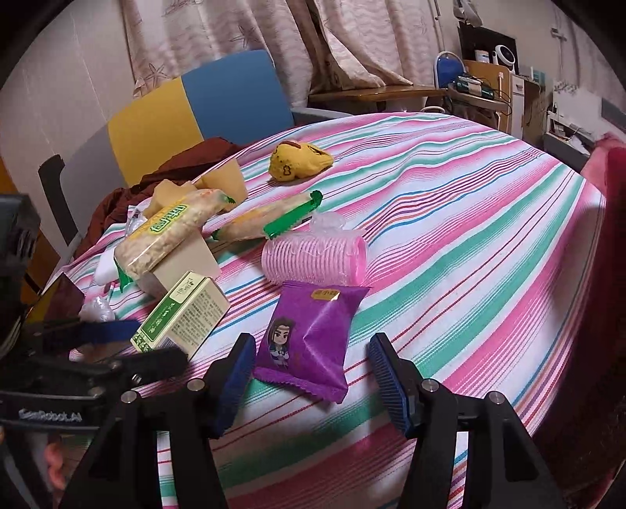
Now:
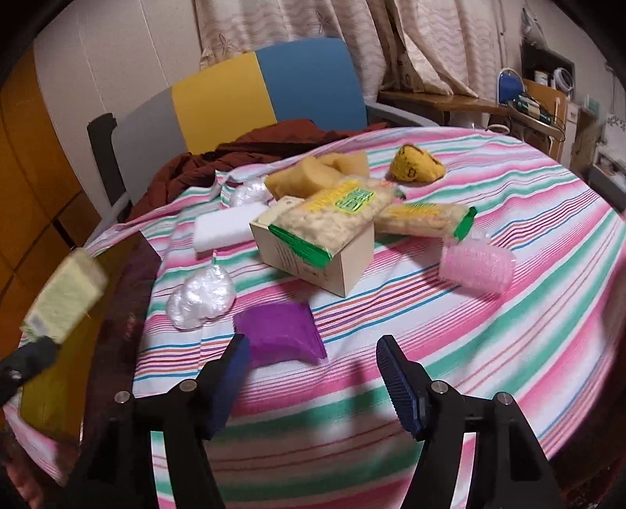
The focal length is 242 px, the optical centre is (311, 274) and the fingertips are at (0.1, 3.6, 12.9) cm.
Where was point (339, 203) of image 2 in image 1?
[153, 226]
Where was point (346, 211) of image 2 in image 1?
[153, 232]
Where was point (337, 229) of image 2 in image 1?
[141, 252]
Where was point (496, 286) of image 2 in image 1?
[334, 280]
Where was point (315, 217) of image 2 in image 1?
[131, 245]
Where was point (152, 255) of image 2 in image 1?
[78, 293]
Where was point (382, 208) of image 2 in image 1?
[202, 219]
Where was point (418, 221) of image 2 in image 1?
[245, 223]
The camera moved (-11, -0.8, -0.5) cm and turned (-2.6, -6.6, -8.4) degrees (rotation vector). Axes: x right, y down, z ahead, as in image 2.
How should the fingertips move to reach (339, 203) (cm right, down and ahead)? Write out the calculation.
Same point in image 1: (153, 226)
Lens distortion: too large to triangulate
Estimated depth ≈ 16.1 cm
Right of the camera ≈ 1.9 cm
Down from the camera ≈ -4.9 cm
Offset = (right, down, depth) - fingertips = (1.9, -4.9, 16.1) - (0.1, 3.6, 12.9) = (1.8, -8.5, 3.2) cm
If I closed now, would that point be between the fingertips? no
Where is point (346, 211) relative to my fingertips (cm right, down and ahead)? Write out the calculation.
Same point in image 1: (153, 232)
Lens distortion: too large to triangulate
Estimated depth ≈ 15.5 cm
Right of the camera ≈ 2.3 cm
Down from the camera ≈ -4.2 cm
Offset = (right, down, depth) - fingertips = (2.3, -4.2, 15.5) - (0.1, 3.6, 12.9) = (2.2, -7.8, 2.6) cm
If I closed now, would that point be between the fingertips? no
